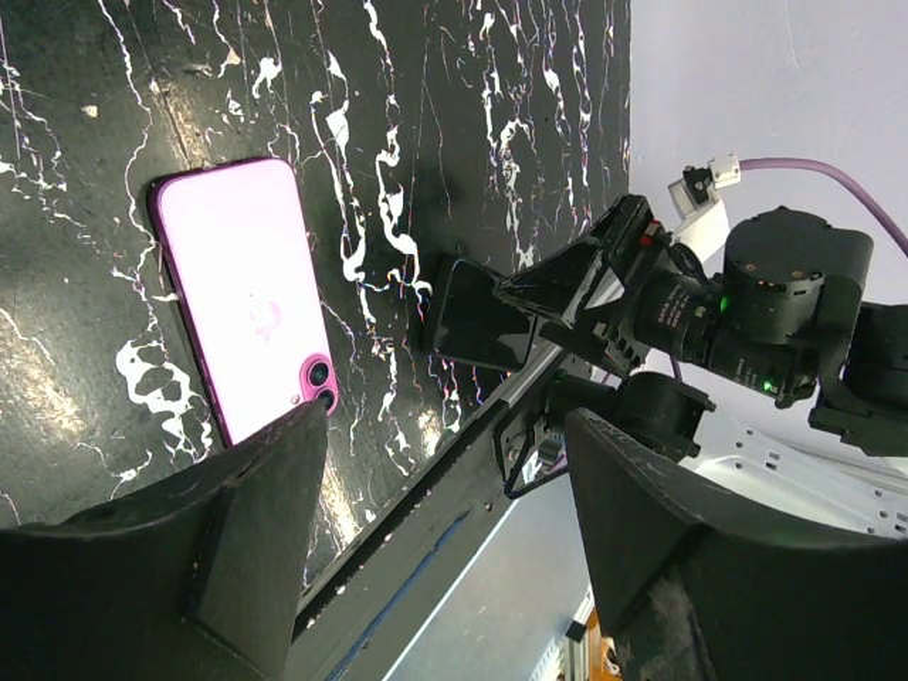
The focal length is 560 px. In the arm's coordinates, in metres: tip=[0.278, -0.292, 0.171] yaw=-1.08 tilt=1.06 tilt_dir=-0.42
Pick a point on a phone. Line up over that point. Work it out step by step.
Phone: pixel (229, 220)
Spot straight below the gripper: (151, 323)
Error right in the picture ≈ 0.037 m
Error up in the picture ≈ 0.041 m
Picture right, in the arm's axes = (cos(yaw), sin(yaw)) = (cos(-1.08), sin(-1.08)) = (0.471, -0.882)
Picture up, in the arm's axes = (-sin(yaw), cos(yaw)) = (0.882, 0.471)
Move = error right × picture right + error up × picture up = 0.037 × (0.471, -0.882) + 0.041 × (0.882, 0.471) = (0.054, -0.013) m
Target = tip + move = (0.278, -0.292) + (0.054, -0.013) = (0.332, -0.305) m
Length of the move = √(0.054² + (-0.013)²) = 0.056 m
Lined up to begin with (within 0.02 m)? 0.056 ≥ 0.02, so no
